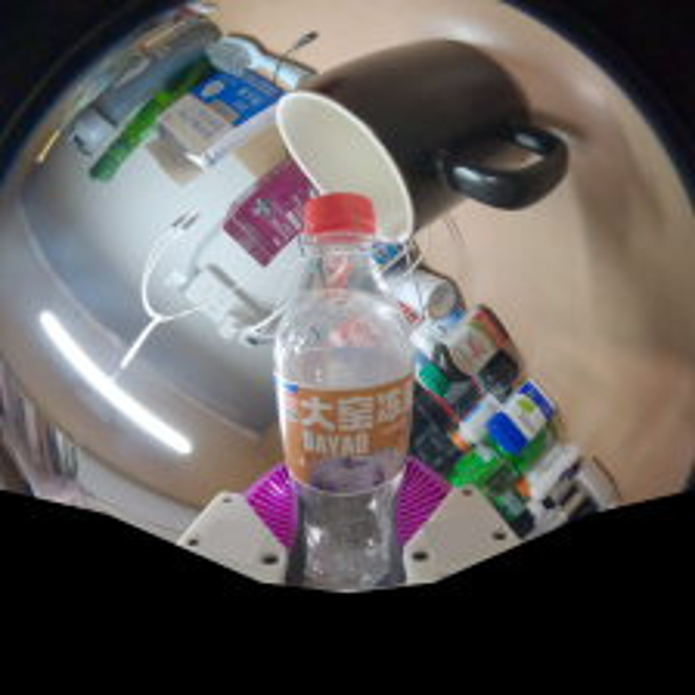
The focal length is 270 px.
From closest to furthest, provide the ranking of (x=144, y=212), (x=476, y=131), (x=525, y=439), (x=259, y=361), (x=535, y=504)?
(x=476, y=131) → (x=525, y=439) → (x=535, y=504) → (x=144, y=212) → (x=259, y=361)

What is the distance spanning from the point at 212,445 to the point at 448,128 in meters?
0.553

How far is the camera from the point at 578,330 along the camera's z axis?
0.163m

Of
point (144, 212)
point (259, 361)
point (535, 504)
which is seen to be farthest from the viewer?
point (259, 361)

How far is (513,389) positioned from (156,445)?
0.550 m

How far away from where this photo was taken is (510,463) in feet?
1.056

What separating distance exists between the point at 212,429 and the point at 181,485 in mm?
190

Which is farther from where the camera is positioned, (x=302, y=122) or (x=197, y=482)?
(x=197, y=482)

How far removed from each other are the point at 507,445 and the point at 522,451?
73 millimetres

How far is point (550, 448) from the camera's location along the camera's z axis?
0.326m

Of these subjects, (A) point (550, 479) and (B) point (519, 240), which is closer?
(B) point (519, 240)

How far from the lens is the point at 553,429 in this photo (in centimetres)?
31.6

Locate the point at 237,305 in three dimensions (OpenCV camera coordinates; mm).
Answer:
(-247, -89, 559)

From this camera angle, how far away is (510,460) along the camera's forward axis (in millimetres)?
323

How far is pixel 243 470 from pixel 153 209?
0.559 metres

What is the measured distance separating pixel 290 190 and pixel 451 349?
29.3cm

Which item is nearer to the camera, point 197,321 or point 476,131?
point 476,131

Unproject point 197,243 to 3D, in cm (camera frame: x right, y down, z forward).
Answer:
(-31.3, -21.0, 46.4)

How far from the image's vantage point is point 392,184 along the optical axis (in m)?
0.123

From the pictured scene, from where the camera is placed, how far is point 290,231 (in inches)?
14.38

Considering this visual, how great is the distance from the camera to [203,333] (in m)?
0.554

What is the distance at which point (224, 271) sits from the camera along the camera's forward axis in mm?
519

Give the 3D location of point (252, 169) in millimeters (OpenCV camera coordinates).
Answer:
(-149, -274, 333)
